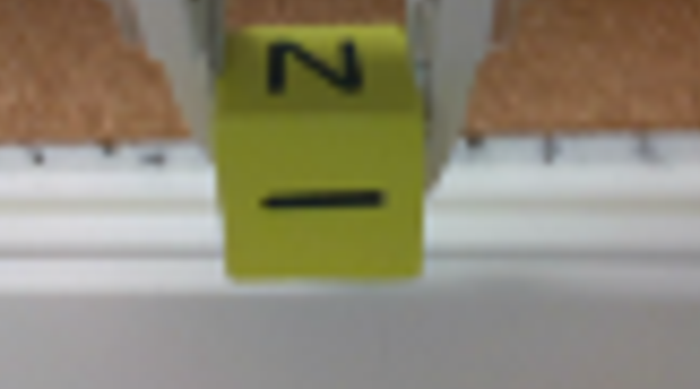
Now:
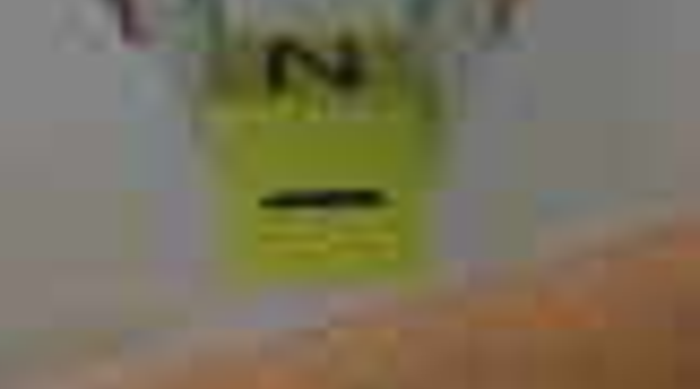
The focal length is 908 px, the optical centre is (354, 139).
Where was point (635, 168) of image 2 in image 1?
out of view
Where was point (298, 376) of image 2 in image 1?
out of view
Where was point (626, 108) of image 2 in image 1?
out of view
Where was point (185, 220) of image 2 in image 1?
out of view
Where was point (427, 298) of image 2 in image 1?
out of view
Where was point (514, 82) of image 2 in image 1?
out of view
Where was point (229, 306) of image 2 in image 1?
out of view
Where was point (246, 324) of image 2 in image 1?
out of view
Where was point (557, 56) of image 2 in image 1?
out of view
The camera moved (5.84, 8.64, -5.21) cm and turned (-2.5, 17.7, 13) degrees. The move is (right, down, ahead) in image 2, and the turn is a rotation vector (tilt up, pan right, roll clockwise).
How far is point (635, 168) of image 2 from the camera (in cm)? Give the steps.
Match in image 1: out of view, so can't triangulate
Estimated depth ≈ 43.4 cm
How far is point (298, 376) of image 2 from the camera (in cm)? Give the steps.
Match in image 1: out of view, so can't triangulate
Estimated depth ≈ 43.1 cm
